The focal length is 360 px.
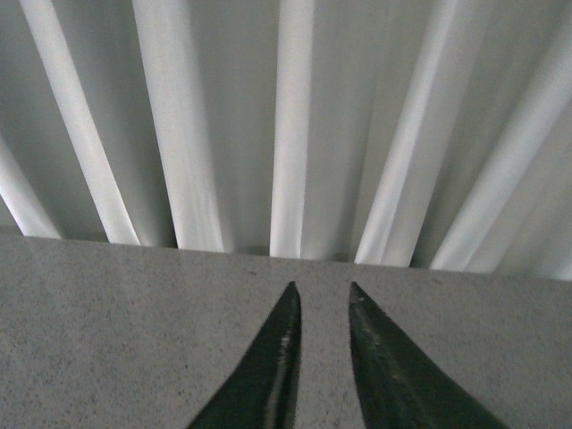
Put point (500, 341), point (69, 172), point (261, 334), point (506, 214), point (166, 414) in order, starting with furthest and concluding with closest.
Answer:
point (69, 172), point (506, 214), point (500, 341), point (166, 414), point (261, 334)

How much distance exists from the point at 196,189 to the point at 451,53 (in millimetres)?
346

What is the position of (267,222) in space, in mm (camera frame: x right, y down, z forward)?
(-28, 5, 569)

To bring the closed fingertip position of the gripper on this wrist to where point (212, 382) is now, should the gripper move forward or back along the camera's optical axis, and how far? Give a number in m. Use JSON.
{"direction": "forward", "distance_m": 0.289}

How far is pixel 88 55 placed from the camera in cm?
39.9

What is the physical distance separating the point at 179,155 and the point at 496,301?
0.483m

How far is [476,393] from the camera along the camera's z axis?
38.7cm

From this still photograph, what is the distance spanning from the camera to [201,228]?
0.549 meters

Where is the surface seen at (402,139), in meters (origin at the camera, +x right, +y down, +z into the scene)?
(0.135, -0.092, 0.409)

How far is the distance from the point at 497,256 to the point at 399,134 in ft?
0.895

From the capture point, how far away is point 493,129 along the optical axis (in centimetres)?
43.5

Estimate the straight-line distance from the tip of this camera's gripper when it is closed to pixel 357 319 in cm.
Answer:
1.9

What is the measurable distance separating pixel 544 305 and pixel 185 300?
505 millimetres

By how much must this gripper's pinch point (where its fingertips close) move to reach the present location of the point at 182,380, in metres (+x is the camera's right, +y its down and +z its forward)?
(-0.123, 0.157, 0.291)

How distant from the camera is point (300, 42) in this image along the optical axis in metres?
0.370

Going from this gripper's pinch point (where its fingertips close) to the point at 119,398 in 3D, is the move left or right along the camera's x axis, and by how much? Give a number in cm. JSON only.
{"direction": "left", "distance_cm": 18.5}

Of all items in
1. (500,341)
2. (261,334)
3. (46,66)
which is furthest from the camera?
(500,341)

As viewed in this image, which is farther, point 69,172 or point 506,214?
point 69,172

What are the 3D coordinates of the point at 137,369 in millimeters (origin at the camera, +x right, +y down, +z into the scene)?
(-169, 171, 403)

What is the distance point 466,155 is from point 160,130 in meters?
0.397

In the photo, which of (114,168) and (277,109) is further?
(114,168)

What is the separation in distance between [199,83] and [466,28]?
0.917ft

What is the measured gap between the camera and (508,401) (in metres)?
0.380

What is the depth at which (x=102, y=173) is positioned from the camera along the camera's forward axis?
49.4 centimetres

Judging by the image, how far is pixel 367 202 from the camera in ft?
1.681

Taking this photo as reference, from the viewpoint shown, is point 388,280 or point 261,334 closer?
point 261,334

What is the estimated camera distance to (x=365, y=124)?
45.0 cm
